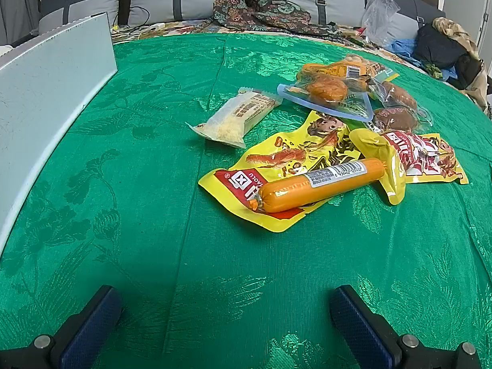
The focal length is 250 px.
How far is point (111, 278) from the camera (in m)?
0.117
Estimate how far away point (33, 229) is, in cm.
13.5
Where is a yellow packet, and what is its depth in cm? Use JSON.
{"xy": [320, 144], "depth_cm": 16.3}
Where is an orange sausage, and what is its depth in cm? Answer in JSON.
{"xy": [320, 184], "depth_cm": 12.3}
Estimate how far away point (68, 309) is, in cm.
10.5
